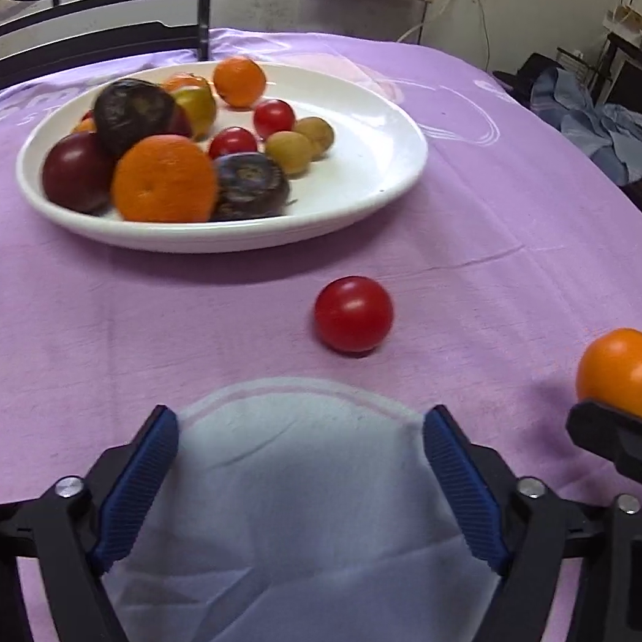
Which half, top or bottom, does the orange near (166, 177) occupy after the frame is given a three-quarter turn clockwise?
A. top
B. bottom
B. bottom
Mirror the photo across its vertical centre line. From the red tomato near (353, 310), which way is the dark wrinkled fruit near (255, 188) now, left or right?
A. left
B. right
B. right
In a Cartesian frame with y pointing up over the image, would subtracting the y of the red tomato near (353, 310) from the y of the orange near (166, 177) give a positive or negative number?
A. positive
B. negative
A. positive
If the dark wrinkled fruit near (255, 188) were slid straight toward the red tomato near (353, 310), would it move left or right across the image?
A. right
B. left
A. right
